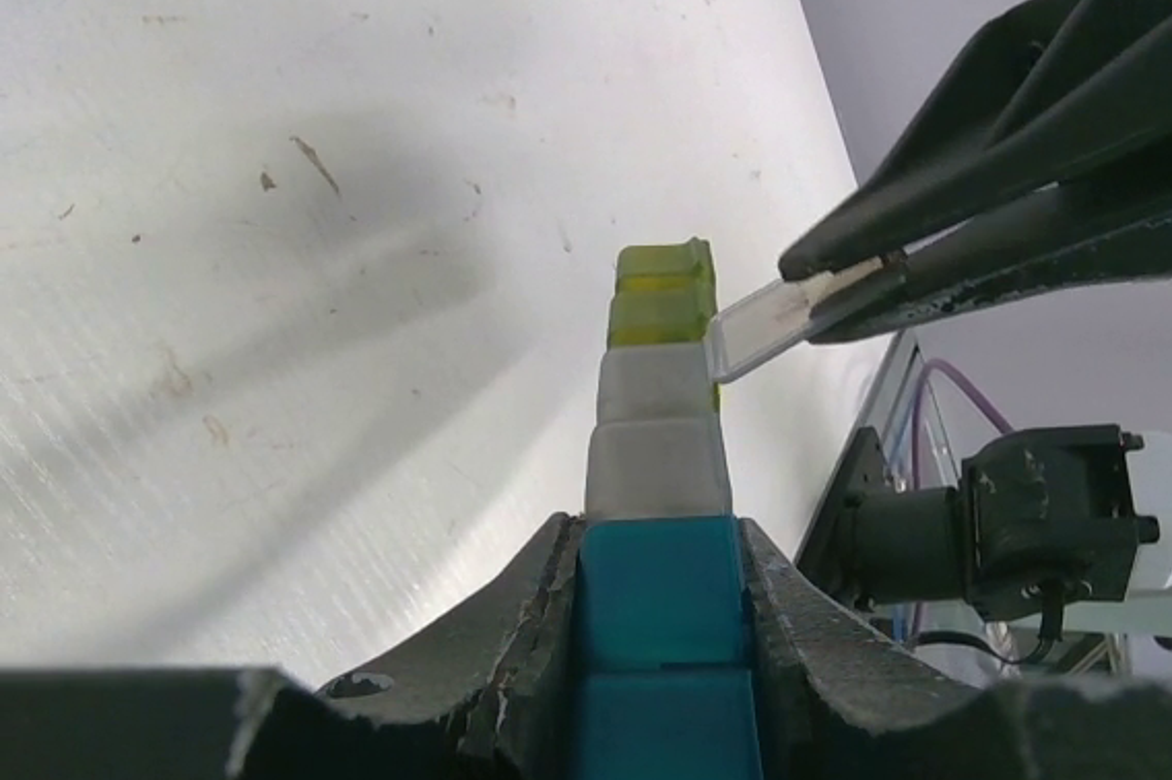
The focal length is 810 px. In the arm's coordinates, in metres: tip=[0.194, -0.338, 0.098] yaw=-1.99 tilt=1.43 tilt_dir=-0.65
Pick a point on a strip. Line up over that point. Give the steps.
Strip: pixel (659, 419)
Where the gripper would land: (371, 585)
Gap right in the picture ≈ -0.013 m, ignoring height (the point only appears right of the landing spot because of the viewpoint)
Gap up in the picture ≈ 0.015 m
Picture right, in the arm's axes = (cos(yaw), sin(yaw)) = (cos(-1.99), sin(-1.99)) = (-0.407, -0.913)
Picture up, in the arm's axes = (-sin(yaw), cos(yaw)) = (0.913, -0.407)
Move = gap right * picture right + gap up * picture up = -0.013 * (-0.407, -0.913) + 0.015 * (0.913, -0.407) = (0.019, 0.006) m
Target = tip + move = (0.194, -0.338) + (0.019, 0.006) = (0.213, -0.332) m
Distance to move = sqrt(0.019^2 + 0.006^2) = 0.01992 m
Already lined up (within 0.02 m)? 0.01992 < 0.02, so yes
